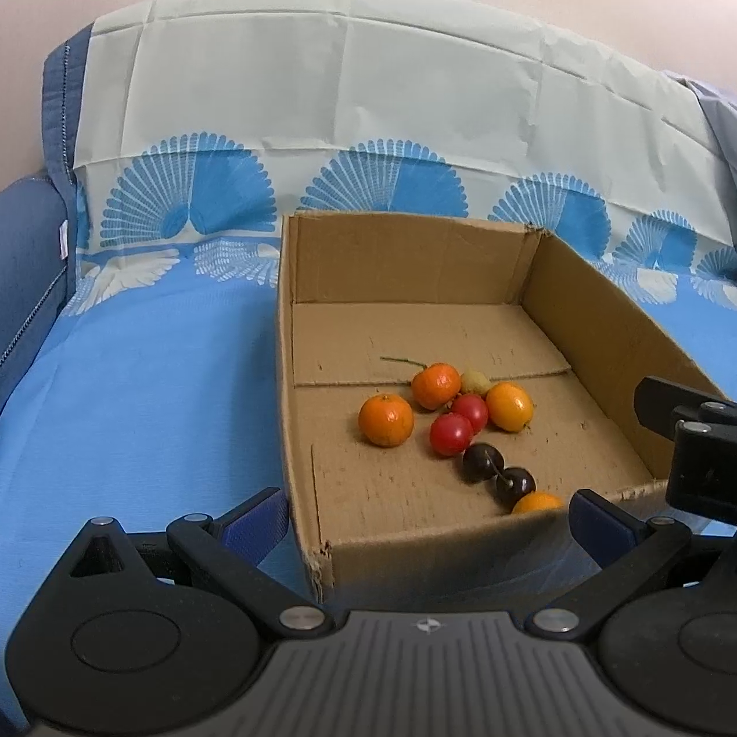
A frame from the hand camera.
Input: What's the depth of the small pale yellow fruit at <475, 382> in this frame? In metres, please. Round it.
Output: 0.35m
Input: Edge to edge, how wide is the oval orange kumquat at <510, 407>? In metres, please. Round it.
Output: 0.04m
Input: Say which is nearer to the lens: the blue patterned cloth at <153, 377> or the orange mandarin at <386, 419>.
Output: the orange mandarin
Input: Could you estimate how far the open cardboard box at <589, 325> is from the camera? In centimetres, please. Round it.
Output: 40cm
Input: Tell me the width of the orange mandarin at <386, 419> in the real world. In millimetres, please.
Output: 41mm
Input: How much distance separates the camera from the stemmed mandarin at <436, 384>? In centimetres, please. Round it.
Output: 34cm
